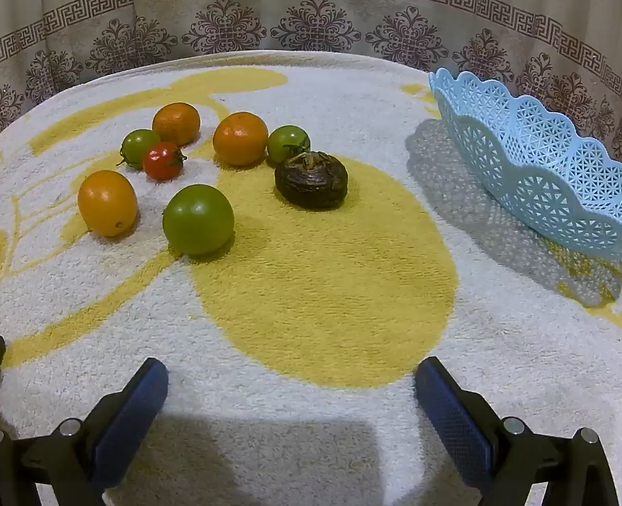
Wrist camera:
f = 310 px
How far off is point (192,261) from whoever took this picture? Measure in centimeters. The z-distance from the camera to point (192,261) is 14 centimeters.
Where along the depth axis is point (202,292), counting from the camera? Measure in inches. Point (202,292) sits 5 inches from the camera.
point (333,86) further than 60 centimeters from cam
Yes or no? no
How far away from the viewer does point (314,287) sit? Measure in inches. From the viewpoint of this photo, point (314,287) is 5 inches away.
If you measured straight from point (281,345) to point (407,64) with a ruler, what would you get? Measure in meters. Taking depth into account, point (281,345) and point (407,64) are 0.54 meters apart.
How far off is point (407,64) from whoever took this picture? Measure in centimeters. In camera coordinates, point (407,64) has a depth of 46 centimeters.
